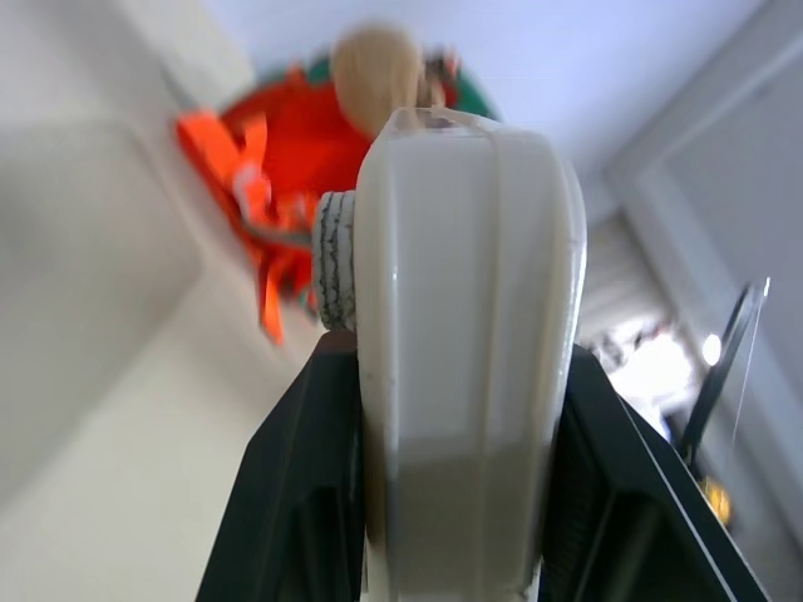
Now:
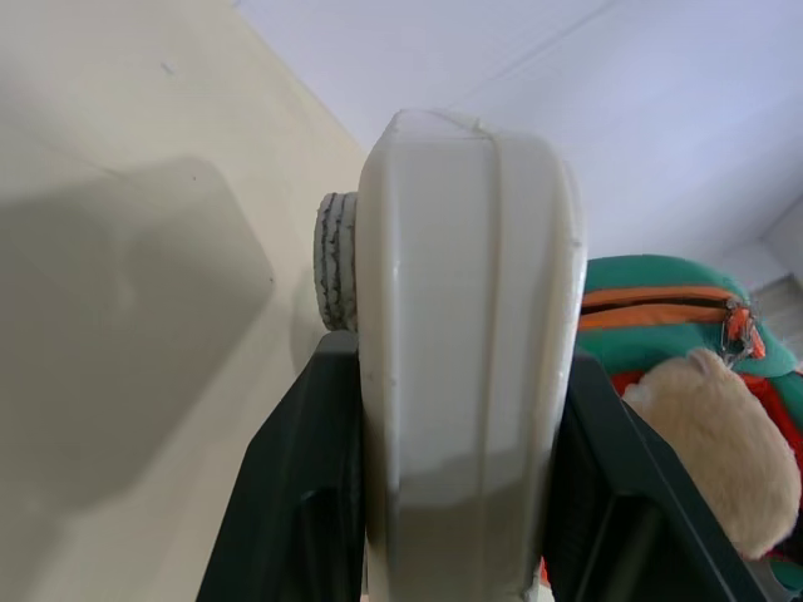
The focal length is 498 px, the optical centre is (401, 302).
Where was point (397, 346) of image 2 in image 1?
moved
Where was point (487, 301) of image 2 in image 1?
moved
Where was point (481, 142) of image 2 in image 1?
moved
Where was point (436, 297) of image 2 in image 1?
moved
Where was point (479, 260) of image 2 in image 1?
moved
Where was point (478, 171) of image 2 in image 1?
moved
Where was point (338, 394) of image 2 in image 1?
on the gripper
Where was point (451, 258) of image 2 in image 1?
moved
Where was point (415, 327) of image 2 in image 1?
moved
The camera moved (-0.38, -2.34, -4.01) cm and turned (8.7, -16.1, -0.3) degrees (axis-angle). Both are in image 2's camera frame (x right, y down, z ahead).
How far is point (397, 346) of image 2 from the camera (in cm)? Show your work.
Same point in image 1: it moved, so can't triangulate
Depth ≈ 6.2 cm
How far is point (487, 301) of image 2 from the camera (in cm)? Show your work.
Same point in image 1: it moved, so can't triangulate
Depth ≈ 6.2 cm
